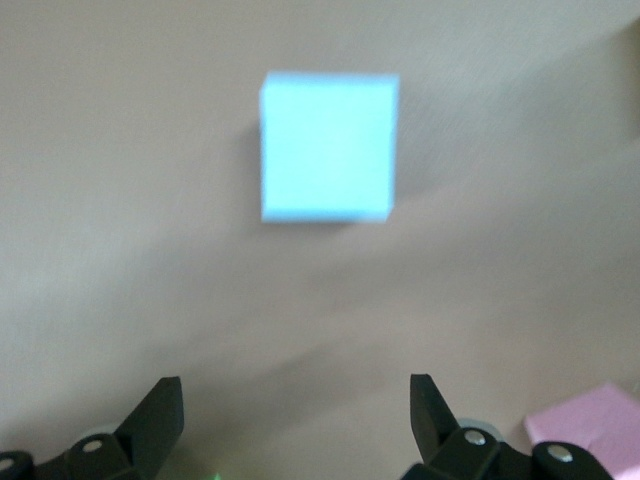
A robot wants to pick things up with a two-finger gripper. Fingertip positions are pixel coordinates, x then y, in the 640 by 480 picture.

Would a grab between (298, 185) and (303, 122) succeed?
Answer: No

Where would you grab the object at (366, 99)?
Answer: [[251, 154], [401, 155]]

